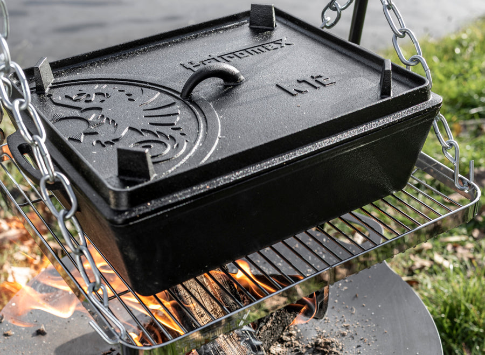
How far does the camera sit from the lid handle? In this image, the depth of the lid handle is roughly 73 cm.
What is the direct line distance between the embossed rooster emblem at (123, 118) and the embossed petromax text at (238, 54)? From the embossed rooster emblem at (123, 118) to the embossed petromax text at (238, 54) it is 16 cm.
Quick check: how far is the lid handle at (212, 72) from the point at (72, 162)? The distance separating the lid handle at (212, 72) and the point at (72, 162) is roughly 15 cm.
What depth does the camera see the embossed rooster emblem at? Seen from the camera, the embossed rooster emblem lies at a depth of 72 cm.
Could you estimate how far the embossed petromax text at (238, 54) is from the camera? From the viewpoint of this photo, the embossed petromax text at (238, 54) is 83 cm away.
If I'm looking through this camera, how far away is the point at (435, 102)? The z-distance from the camera to the point at (435, 102) is 75 cm.
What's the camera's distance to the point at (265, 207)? The point at (265, 207) lies at roughly 70 cm from the camera.
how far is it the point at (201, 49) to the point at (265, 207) The point at (201, 49) and the point at (265, 207) are 22 cm apart.
